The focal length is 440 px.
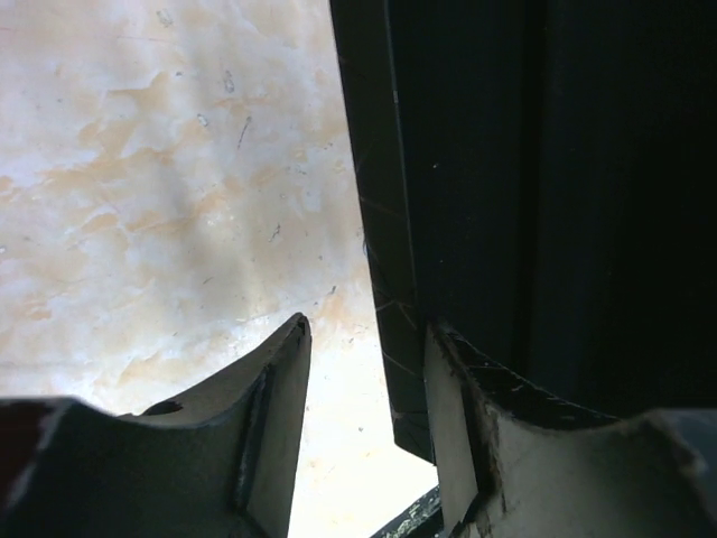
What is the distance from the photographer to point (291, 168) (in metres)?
0.251

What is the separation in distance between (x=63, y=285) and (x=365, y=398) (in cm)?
19.3

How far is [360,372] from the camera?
0.297 metres

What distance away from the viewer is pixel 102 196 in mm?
192

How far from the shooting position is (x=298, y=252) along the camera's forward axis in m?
0.259

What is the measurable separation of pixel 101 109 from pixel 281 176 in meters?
0.092

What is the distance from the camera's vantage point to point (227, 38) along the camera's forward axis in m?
0.221

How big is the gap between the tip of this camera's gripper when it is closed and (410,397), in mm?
32

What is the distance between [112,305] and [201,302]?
0.041 meters

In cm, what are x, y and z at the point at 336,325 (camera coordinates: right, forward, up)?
(-1.8, 28.1, -3.6)

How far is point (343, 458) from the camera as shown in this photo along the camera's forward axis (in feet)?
0.964

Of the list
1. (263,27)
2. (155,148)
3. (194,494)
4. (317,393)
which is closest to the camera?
(194,494)

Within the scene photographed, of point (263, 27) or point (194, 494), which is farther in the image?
point (263, 27)

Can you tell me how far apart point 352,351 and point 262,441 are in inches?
8.35

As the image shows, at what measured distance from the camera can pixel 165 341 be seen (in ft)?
0.702

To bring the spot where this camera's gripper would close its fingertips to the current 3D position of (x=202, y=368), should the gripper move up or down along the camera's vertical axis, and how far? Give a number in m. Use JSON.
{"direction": "down", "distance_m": 0.032}

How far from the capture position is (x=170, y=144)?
208mm

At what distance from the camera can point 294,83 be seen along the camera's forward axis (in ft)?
0.812

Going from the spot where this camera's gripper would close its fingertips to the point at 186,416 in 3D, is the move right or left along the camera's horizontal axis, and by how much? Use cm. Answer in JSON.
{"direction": "left", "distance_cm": 2.8}

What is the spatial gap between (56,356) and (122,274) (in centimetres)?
4.4

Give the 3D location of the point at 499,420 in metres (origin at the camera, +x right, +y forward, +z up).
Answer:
(0.020, 0.065, -0.023)

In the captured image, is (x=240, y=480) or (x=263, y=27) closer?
(x=240, y=480)

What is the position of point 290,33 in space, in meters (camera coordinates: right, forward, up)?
(-0.041, 0.243, 0.133)

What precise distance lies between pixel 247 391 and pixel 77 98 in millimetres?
170

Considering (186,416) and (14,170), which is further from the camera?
(14,170)

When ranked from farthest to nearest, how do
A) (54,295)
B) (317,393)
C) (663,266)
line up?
(317,393) > (54,295) > (663,266)

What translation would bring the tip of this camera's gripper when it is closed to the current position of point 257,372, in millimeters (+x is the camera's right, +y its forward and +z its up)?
(-24, -55, -3)
